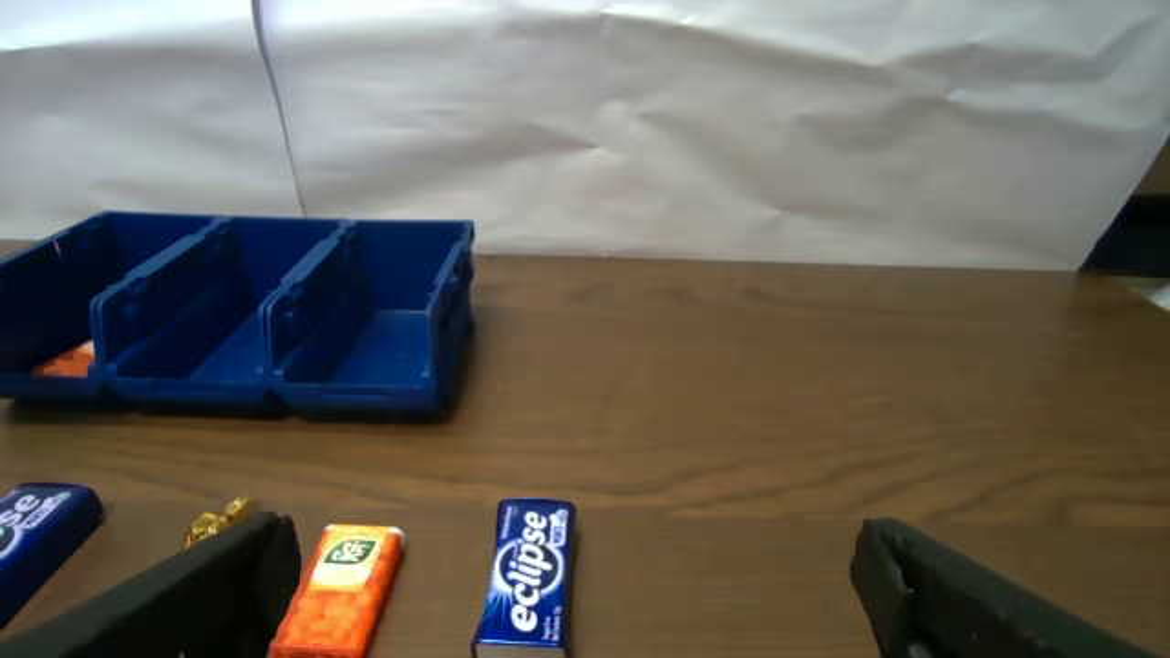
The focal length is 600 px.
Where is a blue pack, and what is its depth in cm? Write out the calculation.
Pixel: (525, 613)
Edges: (490, 577), (571, 581)
Span in pixels = √((571 - 490)² + (581 - 577)²) = 81 px
Actual span ≈ 3.4 cm
Distance = focal length × actual span / span in pixels = 600 × 3.4 / 81 = 25.2 cm
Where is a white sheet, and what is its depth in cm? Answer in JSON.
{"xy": [139, 117], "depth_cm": 54.7}
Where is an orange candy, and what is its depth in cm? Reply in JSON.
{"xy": [339, 600], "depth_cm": 25.2}
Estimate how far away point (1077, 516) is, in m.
0.327
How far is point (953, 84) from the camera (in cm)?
52.1
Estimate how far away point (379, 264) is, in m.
0.480
